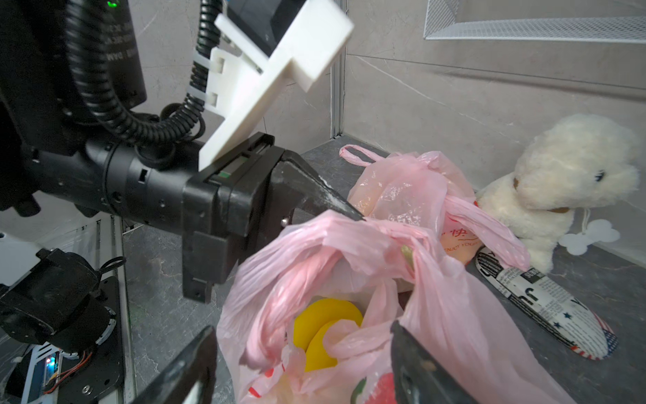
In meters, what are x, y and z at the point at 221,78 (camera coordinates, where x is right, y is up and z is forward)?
(-0.048, 0.054, 0.106)

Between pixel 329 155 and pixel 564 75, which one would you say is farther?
pixel 329 155

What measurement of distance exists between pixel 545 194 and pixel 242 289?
377 millimetres

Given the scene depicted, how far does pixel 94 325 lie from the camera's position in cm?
30.5

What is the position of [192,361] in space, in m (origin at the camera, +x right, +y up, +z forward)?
(-0.042, -0.047, 0.071)

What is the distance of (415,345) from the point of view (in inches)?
3.15

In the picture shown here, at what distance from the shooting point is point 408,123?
0.67 m

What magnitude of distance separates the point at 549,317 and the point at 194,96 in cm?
44.7

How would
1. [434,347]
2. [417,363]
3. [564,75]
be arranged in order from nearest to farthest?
[417,363] < [434,347] < [564,75]

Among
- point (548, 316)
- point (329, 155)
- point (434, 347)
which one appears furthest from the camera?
point (329, 155)

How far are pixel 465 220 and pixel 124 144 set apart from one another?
33.6cm

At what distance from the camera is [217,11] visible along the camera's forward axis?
100 millimetres

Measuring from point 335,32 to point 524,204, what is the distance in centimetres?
37.4

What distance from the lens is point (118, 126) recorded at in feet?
0.29

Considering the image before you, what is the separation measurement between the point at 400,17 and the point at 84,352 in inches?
33.57

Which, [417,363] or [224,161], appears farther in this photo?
[224,161]

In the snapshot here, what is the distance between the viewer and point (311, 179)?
130mm

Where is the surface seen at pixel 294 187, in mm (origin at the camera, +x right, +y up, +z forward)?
(-15, 7, 117)

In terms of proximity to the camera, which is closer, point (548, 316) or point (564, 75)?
point (548, 316)

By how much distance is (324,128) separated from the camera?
0.86 meters

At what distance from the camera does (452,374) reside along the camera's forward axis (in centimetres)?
9.6

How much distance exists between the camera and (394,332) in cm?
9.1

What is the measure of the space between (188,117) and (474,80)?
591 mm
